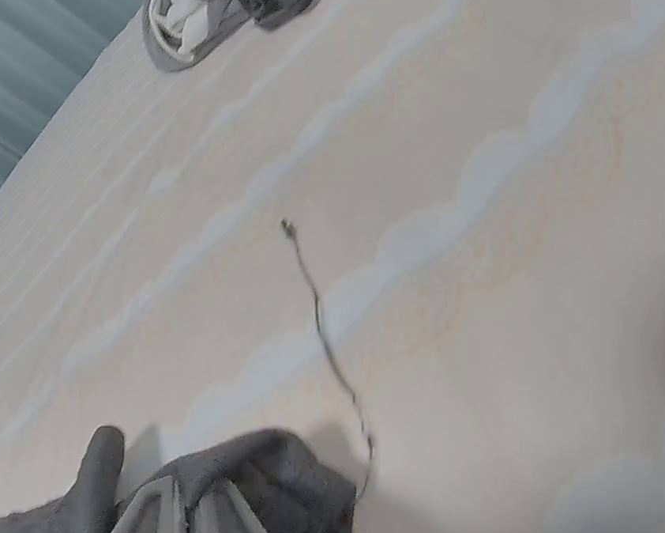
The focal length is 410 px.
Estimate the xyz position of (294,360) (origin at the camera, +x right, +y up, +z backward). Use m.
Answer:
(-0.010, -0.027, -0.121)

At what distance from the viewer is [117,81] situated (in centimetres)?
52.3

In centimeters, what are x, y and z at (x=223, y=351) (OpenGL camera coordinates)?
(-3.6, -3.0, -13.7)

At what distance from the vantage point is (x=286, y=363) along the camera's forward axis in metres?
0.121

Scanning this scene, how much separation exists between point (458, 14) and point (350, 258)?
111mm

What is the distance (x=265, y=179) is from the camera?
0.572 feet

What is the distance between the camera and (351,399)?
10.6cm

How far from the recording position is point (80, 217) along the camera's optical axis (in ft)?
0.994

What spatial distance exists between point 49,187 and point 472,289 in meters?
0.569

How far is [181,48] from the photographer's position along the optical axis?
0.305 m

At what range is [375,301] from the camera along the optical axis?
117 mm

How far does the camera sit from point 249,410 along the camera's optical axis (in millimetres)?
119

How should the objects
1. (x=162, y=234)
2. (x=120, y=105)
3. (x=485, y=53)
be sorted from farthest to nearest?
(x=120, y=105) → (x=162, y=234) → (x=485, y=53)

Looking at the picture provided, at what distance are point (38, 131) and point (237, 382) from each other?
1667mm

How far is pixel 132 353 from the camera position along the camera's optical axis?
0.164m

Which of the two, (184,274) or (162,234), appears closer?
(184,274)

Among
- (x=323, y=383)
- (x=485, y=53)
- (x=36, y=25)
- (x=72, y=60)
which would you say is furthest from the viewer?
(x=72, y=60)

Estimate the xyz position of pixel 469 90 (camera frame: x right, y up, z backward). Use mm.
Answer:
(47, 56, -135)

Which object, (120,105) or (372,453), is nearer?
(372,453)

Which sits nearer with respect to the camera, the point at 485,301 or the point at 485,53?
the point at 485,301

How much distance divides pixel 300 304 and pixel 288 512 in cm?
6.3

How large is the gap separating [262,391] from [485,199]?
82 millimetres

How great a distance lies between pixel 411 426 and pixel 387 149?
89 millimetres
